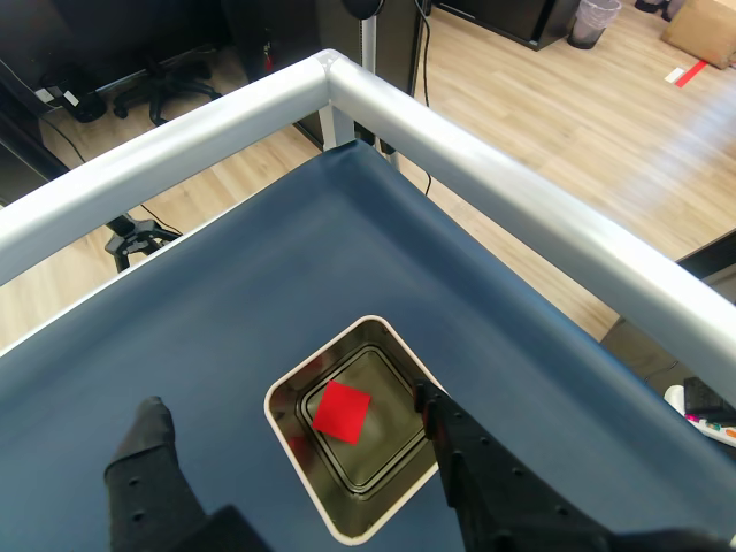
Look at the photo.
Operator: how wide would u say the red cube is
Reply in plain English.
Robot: Somewhere near 3.1 cm.
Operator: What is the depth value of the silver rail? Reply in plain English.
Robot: About 17.5 cm.
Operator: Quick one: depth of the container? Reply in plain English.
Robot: It's 19.4 cm away.
